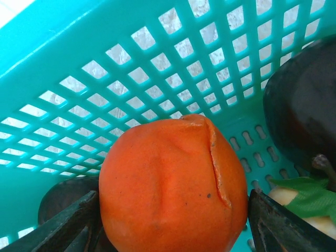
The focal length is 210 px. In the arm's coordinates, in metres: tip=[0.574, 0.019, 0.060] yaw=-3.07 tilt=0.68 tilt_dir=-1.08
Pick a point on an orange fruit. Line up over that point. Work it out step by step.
Orange fruit: at (173, 189)
Where the gripper would land: (174, 201)
Gap right in the image ≈ 0.005 m
Gap up in the image ≈ 0.008 m
Image right, in the arm's axes = (cos(yaw), sin(yaw)) = (cos(-3.07), sin(-3.07)) = (-0.997, -0.072)
Image up, in the arm's axes = (-sin(yaw), cos(yaw)) = (0.072, -0.997)
Move = gap right × image right + gap up × image up = 0.005 × (-0.997, -0.072) + 0.008 × (0.072, -0.997) = (-0.004, -0.008) m
New position = tip + move = (0.574, 0.019) + (-0.004, -0.008) = (0.570, 0.011) m
Length of the move = √((-0.004)² + (-0.008)²) = 0.009 m
Lined up already (within 0.02 m)? 0.009 < 0.02, so yes
